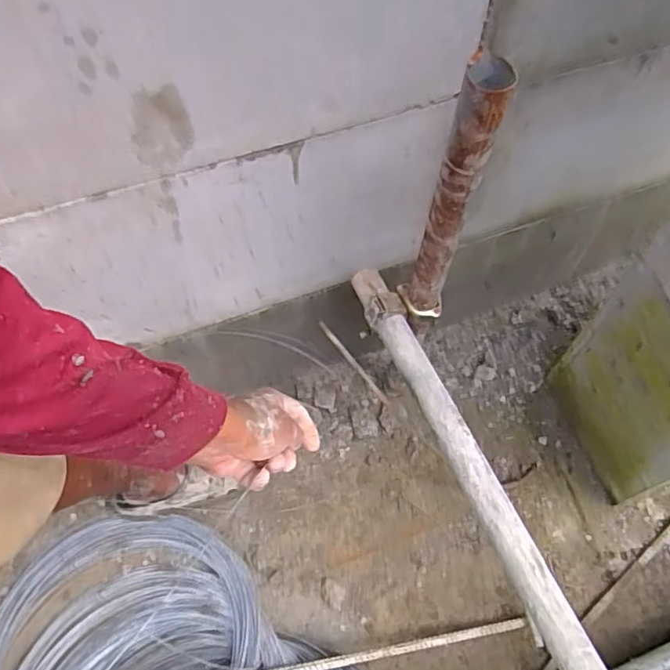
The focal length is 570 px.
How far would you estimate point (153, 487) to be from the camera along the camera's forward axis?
1.056m

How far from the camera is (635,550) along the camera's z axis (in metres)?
1.115

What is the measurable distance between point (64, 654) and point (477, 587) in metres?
0.774

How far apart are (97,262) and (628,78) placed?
31.74 inches

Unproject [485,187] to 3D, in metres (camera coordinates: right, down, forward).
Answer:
(0.247, -0.242, 0.933)

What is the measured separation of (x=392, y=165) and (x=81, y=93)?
41.1cm

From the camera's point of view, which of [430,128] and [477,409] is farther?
[477,409]

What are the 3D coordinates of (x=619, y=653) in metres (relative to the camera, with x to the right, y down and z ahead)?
(0.529, 0.593, 1.048)

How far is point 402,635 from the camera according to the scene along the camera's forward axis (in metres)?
1.052

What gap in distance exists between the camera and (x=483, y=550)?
1.144 metres

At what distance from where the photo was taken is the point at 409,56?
0.665 m

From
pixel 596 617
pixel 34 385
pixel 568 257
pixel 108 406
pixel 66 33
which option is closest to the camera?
pixel 34 385

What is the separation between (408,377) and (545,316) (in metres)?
0.663

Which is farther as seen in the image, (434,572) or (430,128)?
(434,572)

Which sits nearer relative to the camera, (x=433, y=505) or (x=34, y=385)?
(x=34, y=385)

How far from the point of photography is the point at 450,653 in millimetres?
1033

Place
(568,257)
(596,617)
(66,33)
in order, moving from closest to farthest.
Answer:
(66,33)
(596,617)
(568,257)

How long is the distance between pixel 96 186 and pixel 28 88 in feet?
0.452

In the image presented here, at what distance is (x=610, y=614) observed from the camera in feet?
3.513

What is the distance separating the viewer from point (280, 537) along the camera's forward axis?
1.117m

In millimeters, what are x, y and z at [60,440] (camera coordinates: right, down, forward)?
(-190, 73, 395)

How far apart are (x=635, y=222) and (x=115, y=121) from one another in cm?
107.0

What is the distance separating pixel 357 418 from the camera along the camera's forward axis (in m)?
1.245
